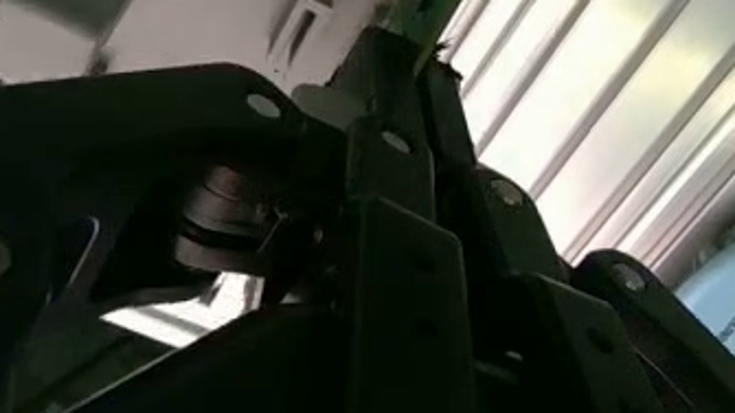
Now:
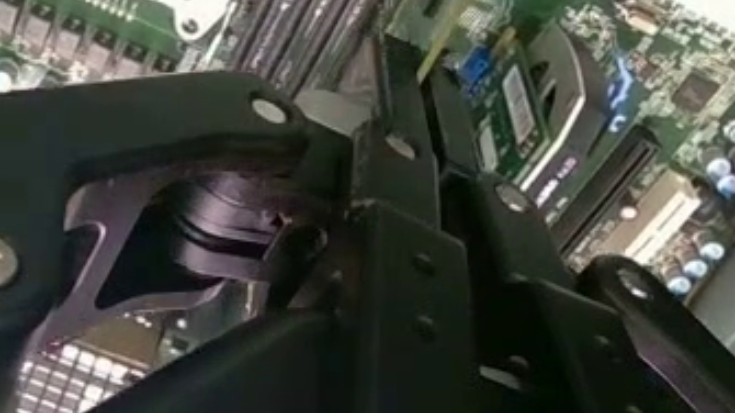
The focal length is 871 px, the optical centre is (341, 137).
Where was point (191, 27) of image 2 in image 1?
out of view
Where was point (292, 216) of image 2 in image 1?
moved
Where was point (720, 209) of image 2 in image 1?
out of view
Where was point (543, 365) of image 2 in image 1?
on the gripper
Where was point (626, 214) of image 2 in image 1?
out of view
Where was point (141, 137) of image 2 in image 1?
on the gripper
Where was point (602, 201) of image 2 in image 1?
out of view
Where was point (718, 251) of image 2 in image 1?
out of view
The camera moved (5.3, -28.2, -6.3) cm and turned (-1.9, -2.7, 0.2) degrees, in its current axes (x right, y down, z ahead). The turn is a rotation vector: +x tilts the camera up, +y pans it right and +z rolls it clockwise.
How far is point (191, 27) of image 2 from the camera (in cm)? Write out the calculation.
Same point in image 1: out of view, so can't triangulate
Depth ≈ 27.7 cm
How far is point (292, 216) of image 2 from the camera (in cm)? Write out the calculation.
Same point in image 1: it moved, so can't triangulate
Depth ≈ 11.6 cm
